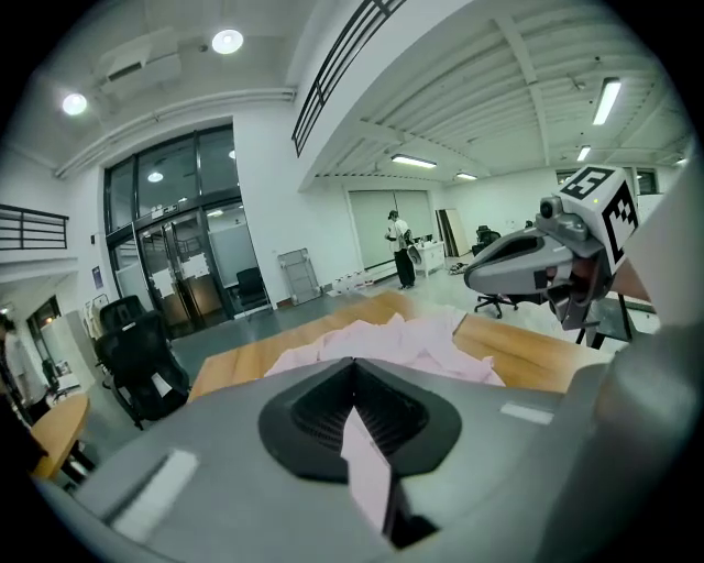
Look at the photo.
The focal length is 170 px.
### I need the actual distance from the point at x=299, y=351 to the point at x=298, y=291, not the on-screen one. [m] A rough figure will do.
3.1 m

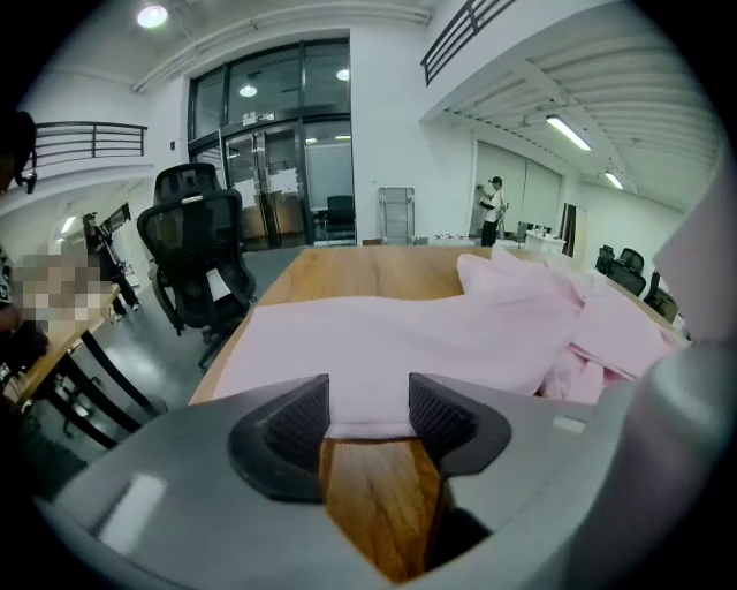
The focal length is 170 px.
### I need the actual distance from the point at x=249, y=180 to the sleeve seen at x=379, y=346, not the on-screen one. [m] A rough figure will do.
4.1 m

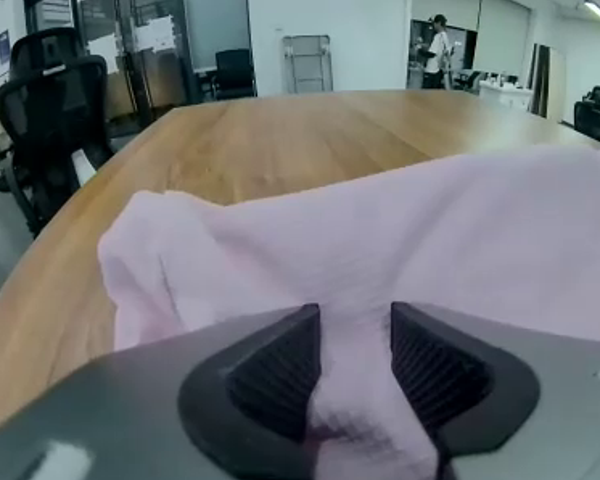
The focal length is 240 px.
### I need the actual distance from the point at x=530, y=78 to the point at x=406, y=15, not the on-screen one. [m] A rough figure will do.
3.7 m

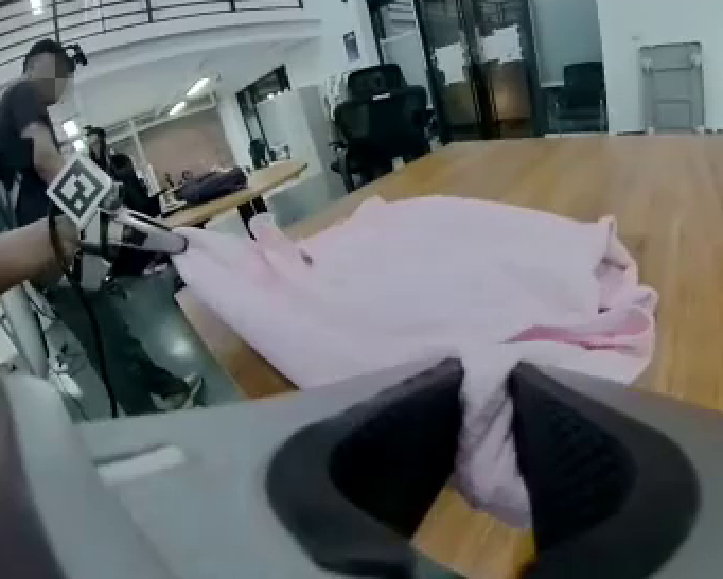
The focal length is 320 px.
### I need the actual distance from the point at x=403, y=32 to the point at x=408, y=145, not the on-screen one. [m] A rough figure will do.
3.7 m

